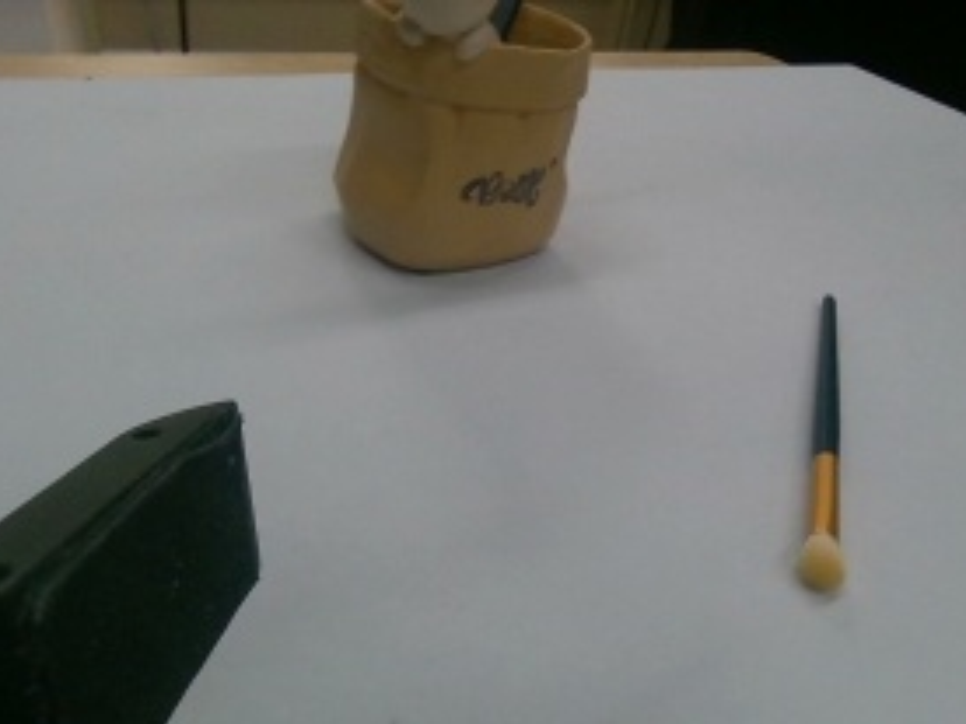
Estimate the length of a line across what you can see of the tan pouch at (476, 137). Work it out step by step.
True size: about 7.3 cm
Edge pixels: (351, 118), (566, 151)
Apparent size = sqrt((566 - 351)^2 + (151 - 118)^2) = 218 px
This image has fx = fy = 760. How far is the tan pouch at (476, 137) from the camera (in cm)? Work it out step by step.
Distance from the camera = focal length * true size / apparent size = 760 * 7.3 / 218 = 25.4 cm
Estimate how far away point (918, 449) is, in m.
0.242
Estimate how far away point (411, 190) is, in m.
0.248
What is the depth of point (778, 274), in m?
0.321
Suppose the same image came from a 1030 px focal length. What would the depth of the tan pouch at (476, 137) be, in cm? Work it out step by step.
Distance from the camera = focal length * true size / apparent size = 1030 * 7.3 / 218 = 34.5 cm
